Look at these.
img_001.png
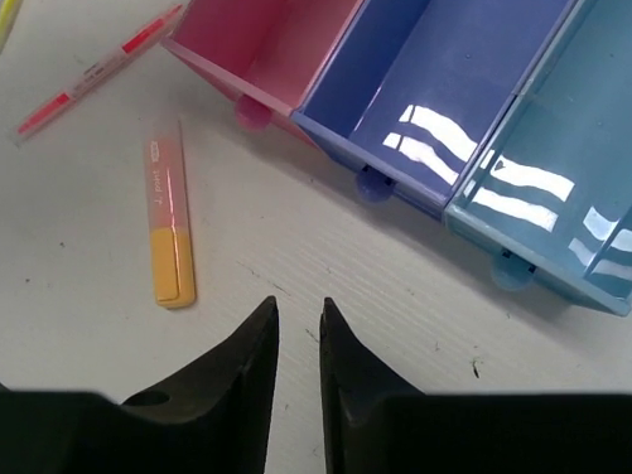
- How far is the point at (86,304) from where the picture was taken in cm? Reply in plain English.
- 31.0 cm, roughly.
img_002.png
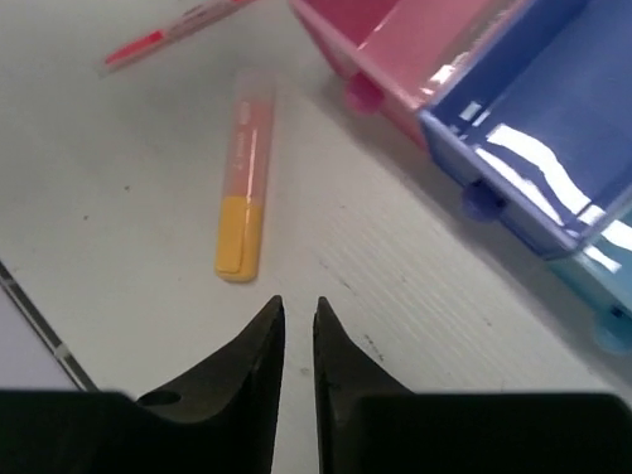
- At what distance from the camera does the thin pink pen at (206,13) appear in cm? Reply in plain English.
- I'd say 29.5 cm.
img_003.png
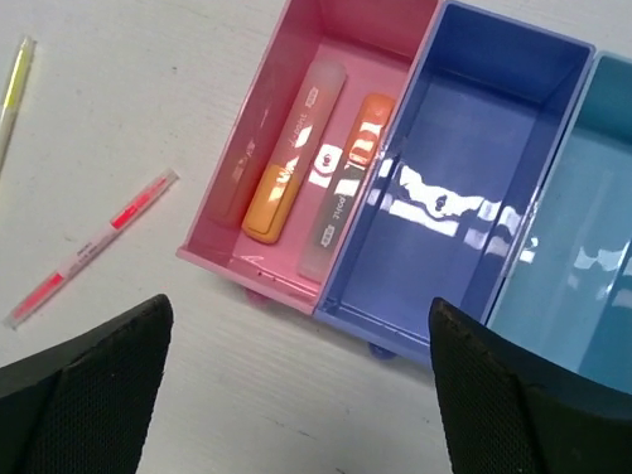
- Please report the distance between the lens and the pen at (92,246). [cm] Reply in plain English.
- I'd say 32.2 cm.
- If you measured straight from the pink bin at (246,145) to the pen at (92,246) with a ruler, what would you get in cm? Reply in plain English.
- I'd say 13.2 cm.
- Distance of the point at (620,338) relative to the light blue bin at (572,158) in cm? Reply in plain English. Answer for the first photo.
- About 9.1 cm apart.
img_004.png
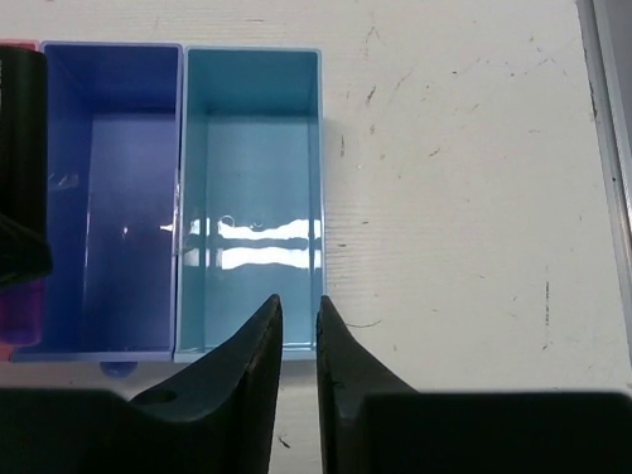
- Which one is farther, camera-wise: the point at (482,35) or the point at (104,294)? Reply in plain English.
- The point at (482,35) is more distant.
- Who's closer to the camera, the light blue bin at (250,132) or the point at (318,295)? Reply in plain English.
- Should be the point at (318,295).
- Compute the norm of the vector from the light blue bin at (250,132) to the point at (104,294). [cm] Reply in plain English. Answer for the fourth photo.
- Around 13.9 cm, point to point.
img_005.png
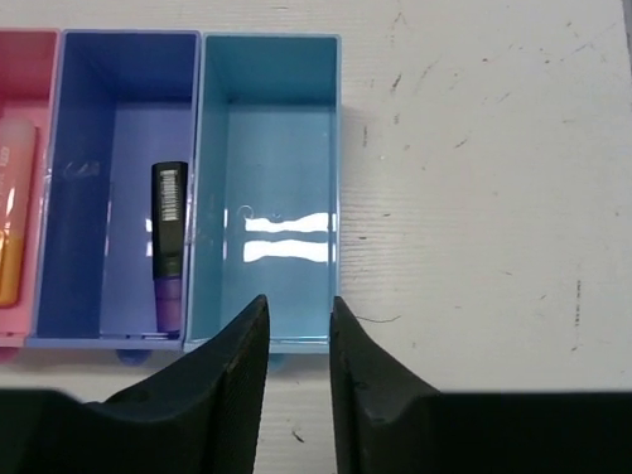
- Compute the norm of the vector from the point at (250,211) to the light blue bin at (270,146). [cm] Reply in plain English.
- They're about 4.5 cm apart.
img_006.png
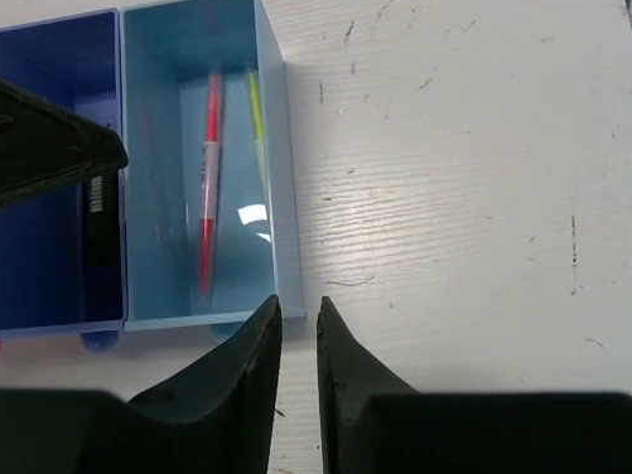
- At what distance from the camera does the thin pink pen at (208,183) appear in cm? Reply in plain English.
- The thin pink pen at (208,183) sits about 30.7 cm away.
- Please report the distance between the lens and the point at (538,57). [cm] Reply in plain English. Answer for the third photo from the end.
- The point at (538,57) sits about 36.4 cm away.
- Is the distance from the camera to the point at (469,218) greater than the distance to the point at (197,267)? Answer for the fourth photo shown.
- yep
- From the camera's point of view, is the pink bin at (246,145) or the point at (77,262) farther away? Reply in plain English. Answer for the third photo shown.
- The point at (77,262) is more distant.
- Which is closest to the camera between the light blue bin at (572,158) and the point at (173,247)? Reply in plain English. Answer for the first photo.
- The light blue bin at (572,158) is nearer the lens.
